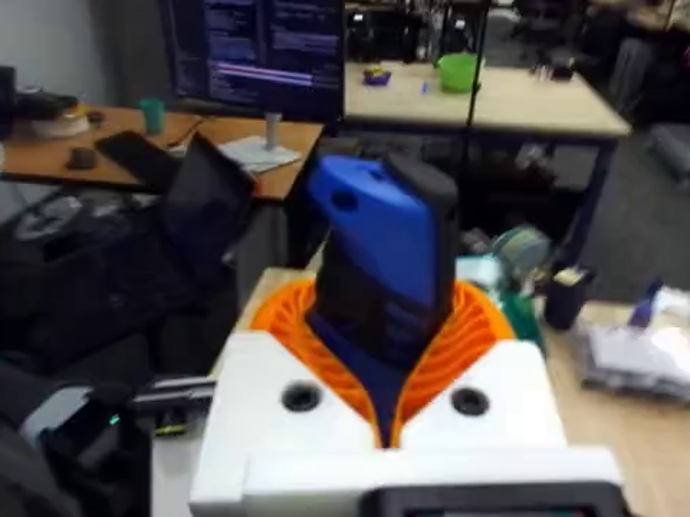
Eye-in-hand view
Operator: Does the spot at [104, 29] appear closer to the camera than the spot at [121, 187] in this picture? True or false?
Robot: false
Operator: Report the depth value at the dark computer monitor near [255, 52]. Report lengths in metres.
Robot: 1.59m
Operator: How distant is the dark computer monitor near [255, 52] from the spot at [611, 249]? Report lengths in metres.
Robot: 2.17m
Operator: Work out how far the spot at [555, 305] is from the camera's viewpoint. Report lengths in metres.
Robot: 0.85m
Operator: What's the distance to the spot at [477, 104] from the camera position? Report lengths in metres.
Robot: 2.33m
Operator: The spot at [611, 249] vs the spot at [45, 147]: is the first one farther from the camera? True or false?
Robot: true
